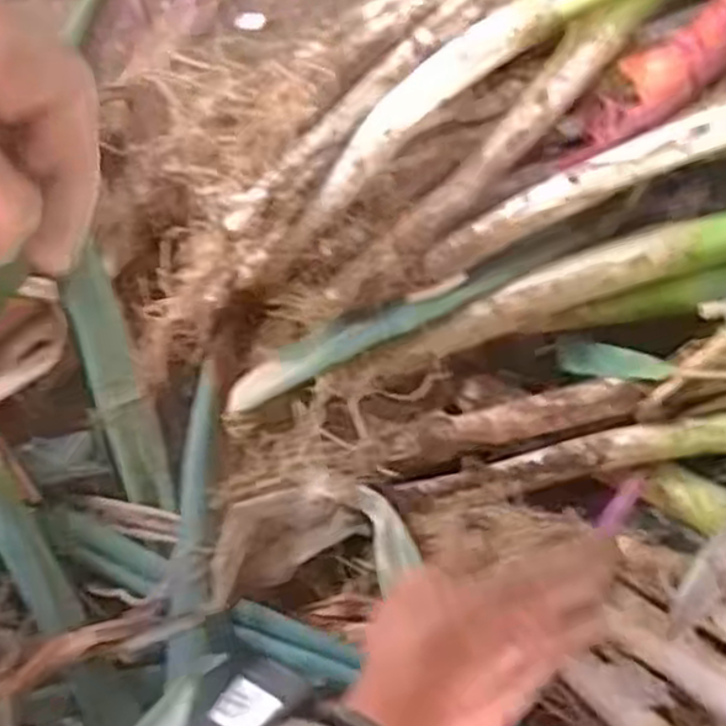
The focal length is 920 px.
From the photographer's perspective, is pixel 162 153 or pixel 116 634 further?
pixel 162 153

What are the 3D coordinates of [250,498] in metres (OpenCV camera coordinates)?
(-0.064, 0.079, 0.538)

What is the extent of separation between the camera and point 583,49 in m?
0.514

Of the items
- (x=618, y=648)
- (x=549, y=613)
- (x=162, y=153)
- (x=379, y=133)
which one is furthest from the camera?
(x=162, y=153)

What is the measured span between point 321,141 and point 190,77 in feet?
0.436

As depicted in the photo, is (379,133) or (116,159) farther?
(116,159)

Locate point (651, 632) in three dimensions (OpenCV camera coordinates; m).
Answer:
(0.150, 0.140, 0.464)

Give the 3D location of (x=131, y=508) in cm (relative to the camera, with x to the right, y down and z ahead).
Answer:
(-13.5, 8.6, 55.0)

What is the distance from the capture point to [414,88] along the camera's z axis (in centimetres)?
52.0

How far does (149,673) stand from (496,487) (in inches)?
8.68

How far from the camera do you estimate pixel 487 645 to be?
375 mm

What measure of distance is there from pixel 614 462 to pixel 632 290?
4.00 inches

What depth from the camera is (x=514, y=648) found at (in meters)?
0.385

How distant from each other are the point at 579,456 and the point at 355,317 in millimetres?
155

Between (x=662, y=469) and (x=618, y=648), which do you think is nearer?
(x=618, y=648)

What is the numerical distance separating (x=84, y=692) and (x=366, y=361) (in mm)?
239

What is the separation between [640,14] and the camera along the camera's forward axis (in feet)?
1.690

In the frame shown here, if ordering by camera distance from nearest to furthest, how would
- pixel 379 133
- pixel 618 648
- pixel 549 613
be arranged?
pixel 549 613 → pixel 618 648 → pixel 379 133

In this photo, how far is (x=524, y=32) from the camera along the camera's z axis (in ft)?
1.633

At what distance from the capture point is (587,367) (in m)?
0.542

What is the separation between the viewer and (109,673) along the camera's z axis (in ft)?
1.696

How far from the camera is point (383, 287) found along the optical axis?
0.542 metres

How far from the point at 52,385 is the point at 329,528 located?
0.630ft
